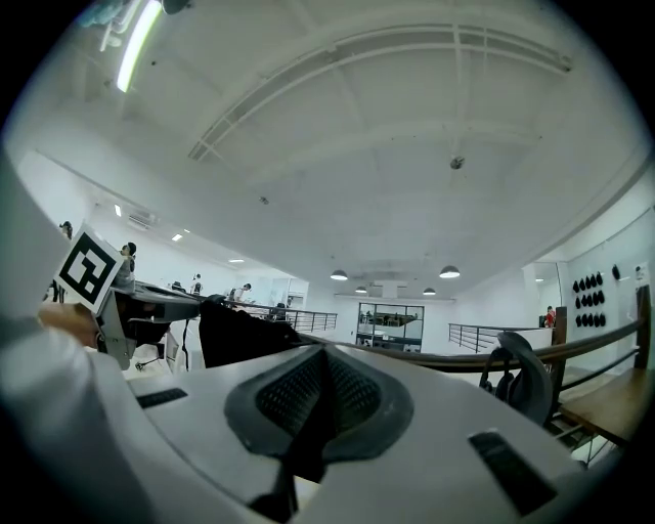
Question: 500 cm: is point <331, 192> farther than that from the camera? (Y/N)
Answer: N.

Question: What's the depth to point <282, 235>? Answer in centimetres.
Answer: 377.4 cm.

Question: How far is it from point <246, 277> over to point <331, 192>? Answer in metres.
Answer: 5.833 m.

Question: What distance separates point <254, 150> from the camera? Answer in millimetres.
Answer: 2081 mm.

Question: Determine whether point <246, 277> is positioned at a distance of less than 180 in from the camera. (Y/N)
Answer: N.

